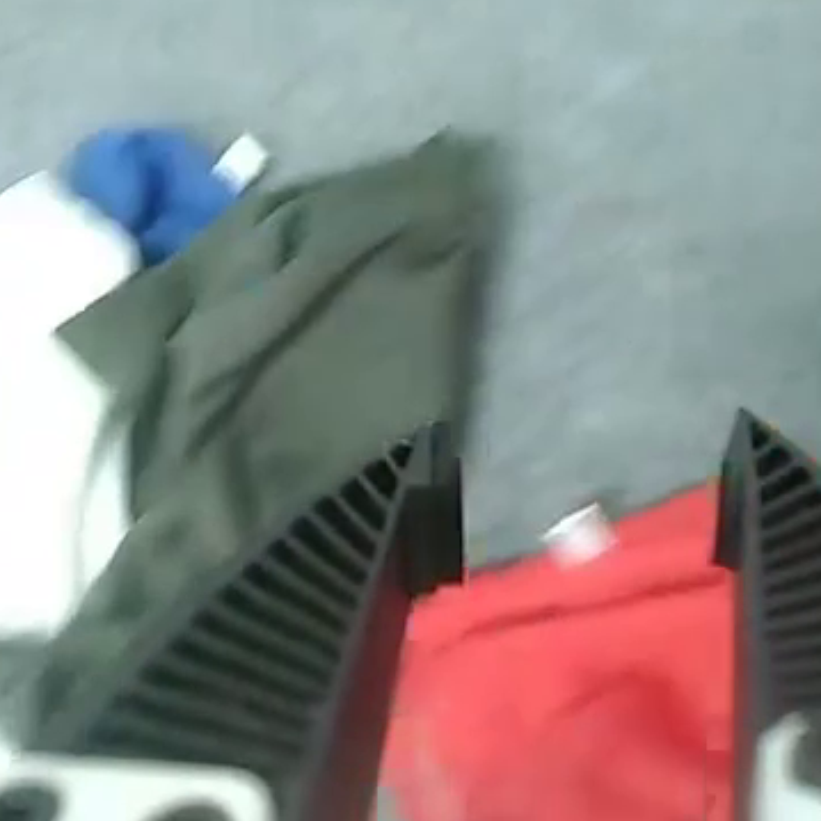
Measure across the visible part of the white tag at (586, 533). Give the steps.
Actual size ≈ 2.2 cm
Opposite edges: (549, 552), (608, 522)
Size in pixels = √((608 − 549)² + (552 − 522)²) = 66 px
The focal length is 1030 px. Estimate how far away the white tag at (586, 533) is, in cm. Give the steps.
Distance from the camera = focal length × actual size / size in pixels = 1030 × 2.2 / 66 = 34.3 cm
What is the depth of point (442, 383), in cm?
34.1
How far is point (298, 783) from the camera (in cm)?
7.7
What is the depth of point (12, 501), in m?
0.34
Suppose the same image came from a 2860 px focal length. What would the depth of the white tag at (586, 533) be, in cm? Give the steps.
Distance from the camera = focal length × actual size / size in pixels = 2860 × 2.2 / 66 = 95.3 cm
